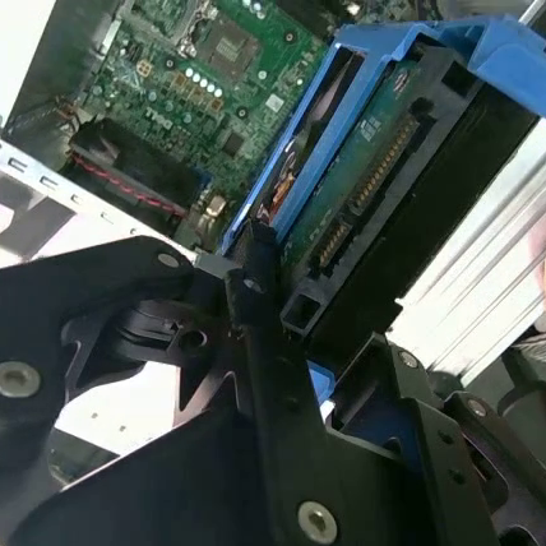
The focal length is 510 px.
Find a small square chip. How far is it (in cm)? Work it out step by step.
Pixel: (228, 50)
Edge pixels: (208, 34), (249, 64)
Span in the image = sqrt((249 - 208)^2 + (64 - 34)^2) = 51 px
Real span ≈ 4.2 cm
Depth = focal length * real span / span in the image = 510 * 4.2 / 51 = 42.0 cm
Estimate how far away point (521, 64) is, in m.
0.096
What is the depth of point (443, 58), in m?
0.105
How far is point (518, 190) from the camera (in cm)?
51.9
